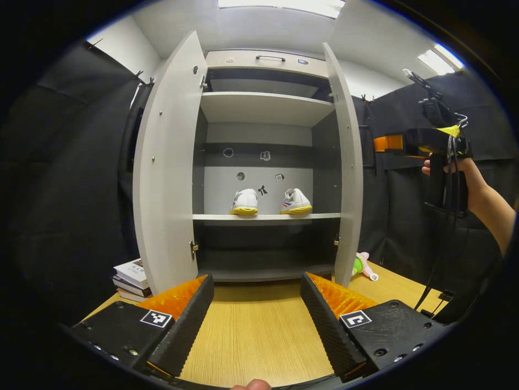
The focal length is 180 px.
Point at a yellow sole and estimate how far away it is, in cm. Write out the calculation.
Position in the image: (241, 211)
Edges: (230, 211), (257, 211)
Apparent size = 257 - 230 = 27 px
Real size ≈ 7.5 cm
Distance = focal length * real size / apparent size = 180 * 7.5 / 27 = 50.0 cm
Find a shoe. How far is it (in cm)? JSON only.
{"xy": [294, 205], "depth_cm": 46.5}
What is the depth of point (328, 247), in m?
0.55
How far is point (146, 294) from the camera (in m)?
0.39
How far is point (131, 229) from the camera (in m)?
0.78
